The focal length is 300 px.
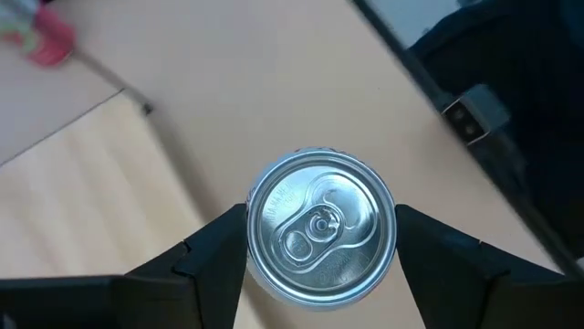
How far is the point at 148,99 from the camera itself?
1.152 ft

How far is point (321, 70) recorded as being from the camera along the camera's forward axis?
13.36 inches

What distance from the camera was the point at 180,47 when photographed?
14.27 inches

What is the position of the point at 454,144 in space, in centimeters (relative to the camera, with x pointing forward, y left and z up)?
(30.8, -16.8, 2.3)

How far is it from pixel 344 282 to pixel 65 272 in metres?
0.28

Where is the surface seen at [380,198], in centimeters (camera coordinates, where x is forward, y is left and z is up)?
(11.2, -3.2, -1.2)

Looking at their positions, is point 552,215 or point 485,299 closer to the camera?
point 485,299

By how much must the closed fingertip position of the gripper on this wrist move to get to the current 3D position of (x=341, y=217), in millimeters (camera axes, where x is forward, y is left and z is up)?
(2, -8, 0)

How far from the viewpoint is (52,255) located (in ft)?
0.89

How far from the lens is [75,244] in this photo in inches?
10.67

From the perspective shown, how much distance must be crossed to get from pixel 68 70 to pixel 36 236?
0.691 ft

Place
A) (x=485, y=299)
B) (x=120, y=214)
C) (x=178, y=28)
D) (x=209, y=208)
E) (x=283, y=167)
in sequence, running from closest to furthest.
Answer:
(x=485, y=299)
(x=283, y=167)
(x=120, y=214)
(x=209, y=208)
(x=178, y=28)

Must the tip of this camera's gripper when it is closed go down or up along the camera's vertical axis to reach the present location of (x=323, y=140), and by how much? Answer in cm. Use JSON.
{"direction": "up", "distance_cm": 4.8}

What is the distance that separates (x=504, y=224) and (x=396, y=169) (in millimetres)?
121

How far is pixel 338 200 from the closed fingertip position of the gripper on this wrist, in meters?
0.01

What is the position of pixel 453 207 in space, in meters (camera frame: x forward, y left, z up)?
(0.297, -0.160, -0.041)

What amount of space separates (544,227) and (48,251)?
484mm

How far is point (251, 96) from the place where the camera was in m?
0.34

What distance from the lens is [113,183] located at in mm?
281

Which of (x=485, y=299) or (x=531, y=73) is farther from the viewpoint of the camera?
(x=531, y=73)

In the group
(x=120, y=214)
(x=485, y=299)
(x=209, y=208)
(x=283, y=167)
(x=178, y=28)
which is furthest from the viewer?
(x=178, y=28)

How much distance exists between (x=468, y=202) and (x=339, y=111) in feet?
0.53

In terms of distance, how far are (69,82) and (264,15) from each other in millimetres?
255

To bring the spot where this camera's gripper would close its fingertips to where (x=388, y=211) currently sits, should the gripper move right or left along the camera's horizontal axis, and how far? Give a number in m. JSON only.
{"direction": "right", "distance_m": 0.025}

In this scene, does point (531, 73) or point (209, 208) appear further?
point (531, 73)

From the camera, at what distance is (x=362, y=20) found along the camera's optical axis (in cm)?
34.8

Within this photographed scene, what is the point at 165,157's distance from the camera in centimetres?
28.1
